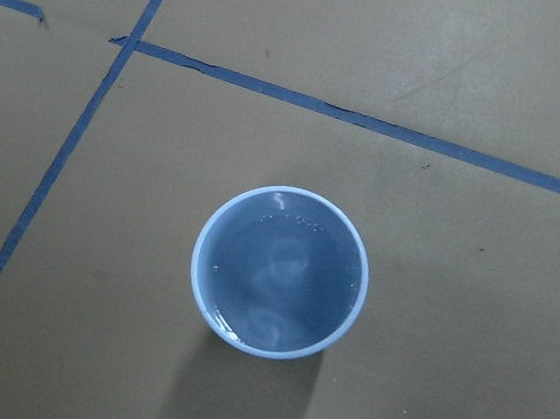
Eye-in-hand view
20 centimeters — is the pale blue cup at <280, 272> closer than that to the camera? No.
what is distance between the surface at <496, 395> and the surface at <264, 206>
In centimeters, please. Around 17.9 centimeters.
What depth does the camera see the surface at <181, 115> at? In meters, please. Around 0.379 meters.
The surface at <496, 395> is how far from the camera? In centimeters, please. Around 31.0 centimeters.
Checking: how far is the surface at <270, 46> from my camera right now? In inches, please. Around 15.6 inches.
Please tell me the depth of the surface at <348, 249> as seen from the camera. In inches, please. Around 9.9 inches.
